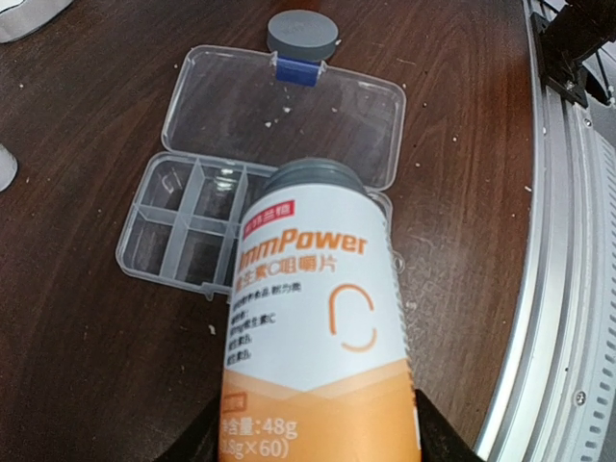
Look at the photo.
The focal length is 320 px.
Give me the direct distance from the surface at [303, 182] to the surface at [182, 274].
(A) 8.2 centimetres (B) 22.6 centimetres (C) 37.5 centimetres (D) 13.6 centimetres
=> (A) 8.2 centimetres
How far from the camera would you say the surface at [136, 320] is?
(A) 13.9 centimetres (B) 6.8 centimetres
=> (A) 13.9 centimetres
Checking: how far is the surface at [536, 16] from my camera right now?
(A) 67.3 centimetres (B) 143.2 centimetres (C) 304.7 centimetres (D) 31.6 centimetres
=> (D) 31.6 centimetres
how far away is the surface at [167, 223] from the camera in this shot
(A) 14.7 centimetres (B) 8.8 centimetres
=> (A) 14.7 centimetres
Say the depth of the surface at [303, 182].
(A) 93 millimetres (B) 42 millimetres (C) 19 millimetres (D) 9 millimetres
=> (A) 93 millimetres
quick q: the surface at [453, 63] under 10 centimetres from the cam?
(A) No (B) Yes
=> (A) No
